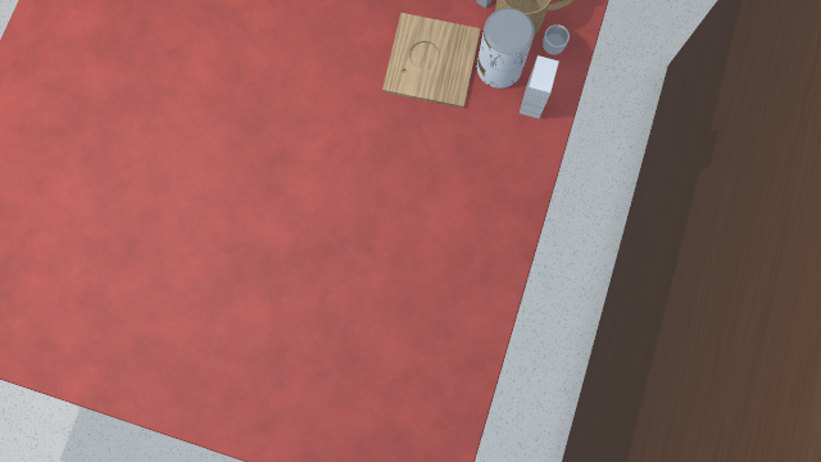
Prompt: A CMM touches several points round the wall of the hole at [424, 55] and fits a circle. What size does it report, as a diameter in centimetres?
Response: 4

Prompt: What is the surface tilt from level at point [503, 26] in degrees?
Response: 0

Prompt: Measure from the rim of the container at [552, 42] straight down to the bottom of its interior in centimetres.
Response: 2

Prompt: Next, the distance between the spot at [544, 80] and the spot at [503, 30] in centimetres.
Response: 8

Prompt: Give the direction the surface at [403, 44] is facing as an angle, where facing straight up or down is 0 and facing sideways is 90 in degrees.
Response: 1

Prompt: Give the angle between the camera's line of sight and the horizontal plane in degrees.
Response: 78

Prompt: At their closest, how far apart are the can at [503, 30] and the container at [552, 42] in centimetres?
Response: 4

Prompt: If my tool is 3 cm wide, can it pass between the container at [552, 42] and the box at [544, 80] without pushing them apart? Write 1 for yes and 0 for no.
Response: 1

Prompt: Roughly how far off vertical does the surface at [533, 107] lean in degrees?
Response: 0

